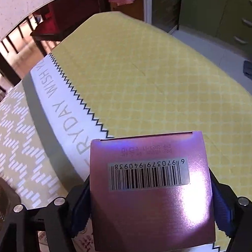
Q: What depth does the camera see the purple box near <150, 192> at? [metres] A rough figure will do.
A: About 0.08 metres.
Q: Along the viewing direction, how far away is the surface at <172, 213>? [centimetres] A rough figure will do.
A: The surface at <172, 213> sits about 7 centimetres away.
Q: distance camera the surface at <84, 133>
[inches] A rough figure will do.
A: Estimated at 6 inches.
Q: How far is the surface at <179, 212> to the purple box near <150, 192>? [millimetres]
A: Around 20 millimetres, point to point.
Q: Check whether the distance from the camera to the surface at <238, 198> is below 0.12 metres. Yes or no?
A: Yes.
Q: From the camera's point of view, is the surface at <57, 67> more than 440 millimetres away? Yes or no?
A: No.
